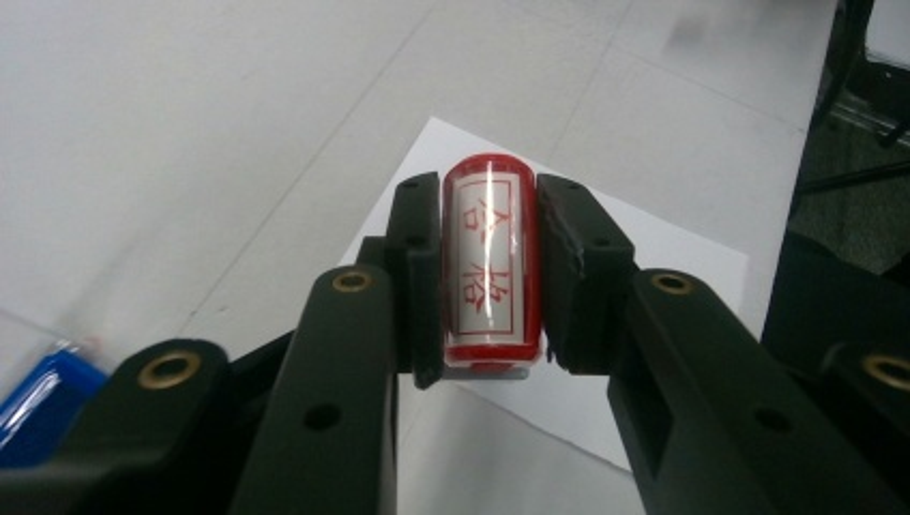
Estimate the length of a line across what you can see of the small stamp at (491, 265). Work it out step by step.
Actual size ~ 4.9 cm
Edges: (491, 153), (491, 372)
Size in the image = 372 - 153 = 219 px
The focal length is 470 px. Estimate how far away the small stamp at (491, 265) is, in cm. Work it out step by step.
Depth = focal length * actual size / size in the image = 470 * 4.9 / 219 = 10.5 cm
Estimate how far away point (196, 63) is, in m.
0.22
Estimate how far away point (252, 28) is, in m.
0.23
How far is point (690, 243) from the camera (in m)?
0.20
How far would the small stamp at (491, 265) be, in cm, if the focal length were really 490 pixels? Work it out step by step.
Depth = focal length * actual size / size in the image = 490 * 4.9 / 219 = 11.0 cm
